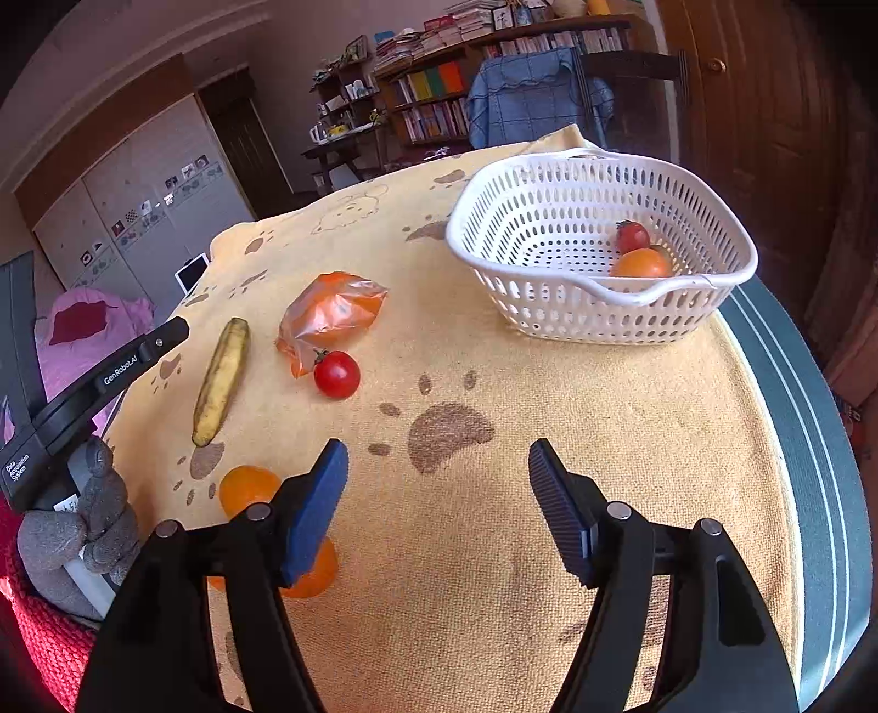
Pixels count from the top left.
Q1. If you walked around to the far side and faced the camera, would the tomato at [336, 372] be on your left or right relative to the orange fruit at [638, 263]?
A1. right

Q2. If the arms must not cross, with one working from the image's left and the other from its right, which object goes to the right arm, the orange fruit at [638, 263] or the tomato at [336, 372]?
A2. the orange fruit

